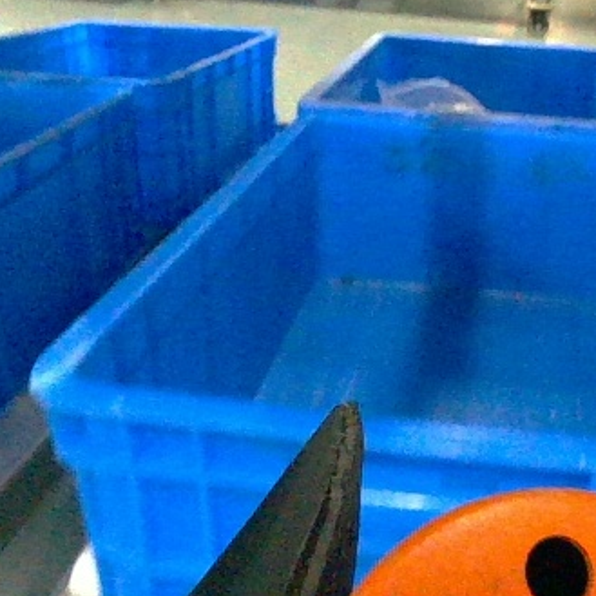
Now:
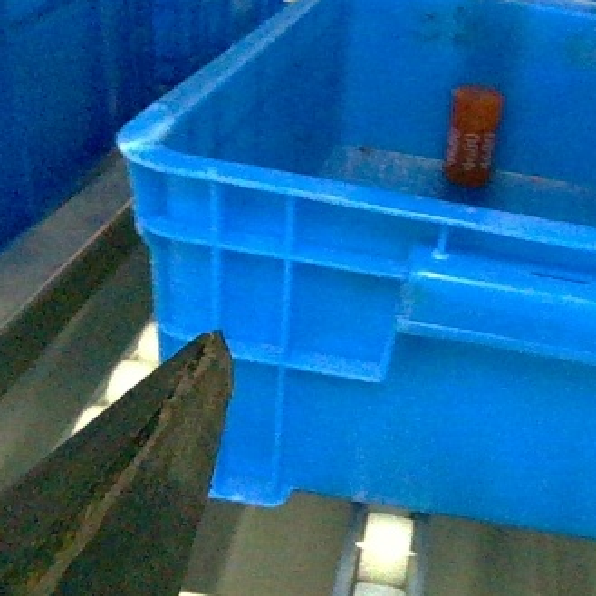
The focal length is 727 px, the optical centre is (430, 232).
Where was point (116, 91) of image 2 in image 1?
[100, 246]
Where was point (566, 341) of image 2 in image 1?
hidden
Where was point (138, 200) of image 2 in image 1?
[56, 430]
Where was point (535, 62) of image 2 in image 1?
[505, 184]
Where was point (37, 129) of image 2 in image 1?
[11, 307]
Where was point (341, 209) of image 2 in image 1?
[246, 434]
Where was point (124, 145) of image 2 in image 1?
[36, 380]
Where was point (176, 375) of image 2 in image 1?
on the gripper
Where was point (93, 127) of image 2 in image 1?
[75, 289]
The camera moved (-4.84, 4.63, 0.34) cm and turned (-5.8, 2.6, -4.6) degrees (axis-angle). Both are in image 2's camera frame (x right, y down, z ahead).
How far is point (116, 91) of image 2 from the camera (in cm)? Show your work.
Same point in image 1: (100, 246)
Lens distortion: small
Corrected for the turn = (100, 246) rotated by (5.8, -2.6, 4.6) degrees = (60, 143)
Parallax in x = 60 - 116 = -56 px
Pixels from centre = 60 - 430 = -370 px
Depth = (focal length · move right - pixels from centre · move ahead) / parallax = (727 · (-4.84) - (-370) · 0.34) / (-56) = (-3518.68 - (-125.8)) / (-56) = -3392.88 / (-56) = 60.6 cm
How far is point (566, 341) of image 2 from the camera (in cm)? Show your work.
Same point in image 1: hidden, so can't triangulate
Estimated depth ≈ 24.7 cm
